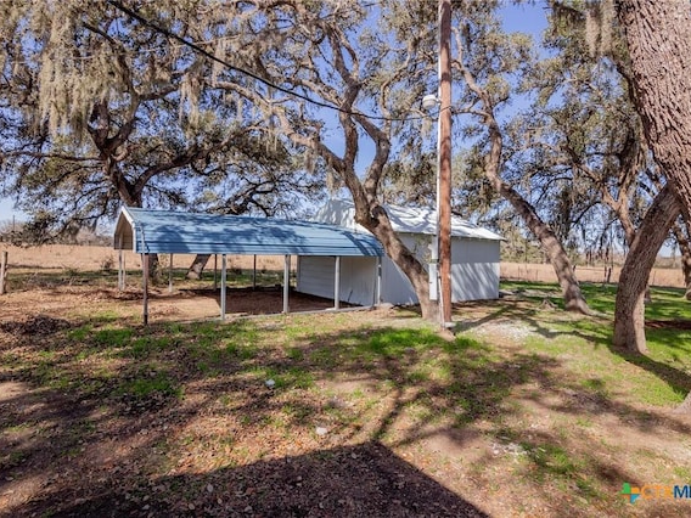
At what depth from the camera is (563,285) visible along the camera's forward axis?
12580mm

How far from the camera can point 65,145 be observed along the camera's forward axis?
507 inches

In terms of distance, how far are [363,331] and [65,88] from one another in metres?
7.69

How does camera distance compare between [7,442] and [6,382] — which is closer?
[7,442]

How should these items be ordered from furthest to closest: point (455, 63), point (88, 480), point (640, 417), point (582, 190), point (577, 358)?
point (582, 190) > point (455, 63) > point (577, 358) > point (640, 417) > point (88, 480)

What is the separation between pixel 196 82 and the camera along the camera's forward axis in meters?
8.94

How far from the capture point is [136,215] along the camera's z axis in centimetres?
995

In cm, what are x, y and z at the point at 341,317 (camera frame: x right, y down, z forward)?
(-12, 154, 1038)

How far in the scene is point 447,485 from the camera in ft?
10.2

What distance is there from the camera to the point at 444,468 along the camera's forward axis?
336cm

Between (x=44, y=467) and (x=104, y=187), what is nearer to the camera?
(x=44, y=467)

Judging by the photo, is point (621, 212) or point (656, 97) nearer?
point (656, 97)

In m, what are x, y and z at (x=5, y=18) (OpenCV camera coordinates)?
(-6.12, -4.32, 6.95)

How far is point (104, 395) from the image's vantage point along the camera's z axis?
4630 mm

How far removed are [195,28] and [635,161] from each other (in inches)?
510

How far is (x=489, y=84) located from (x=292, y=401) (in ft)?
36.9

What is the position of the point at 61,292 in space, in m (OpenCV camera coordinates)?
(-9.09, 1.07, 12.41)

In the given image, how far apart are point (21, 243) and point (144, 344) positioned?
11.8 meters

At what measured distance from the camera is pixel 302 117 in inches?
433

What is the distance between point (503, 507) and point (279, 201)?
692 inches

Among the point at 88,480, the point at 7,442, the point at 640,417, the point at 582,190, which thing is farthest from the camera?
the point at 582,190

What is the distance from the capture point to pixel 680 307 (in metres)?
15.1

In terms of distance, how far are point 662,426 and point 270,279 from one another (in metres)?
18.5
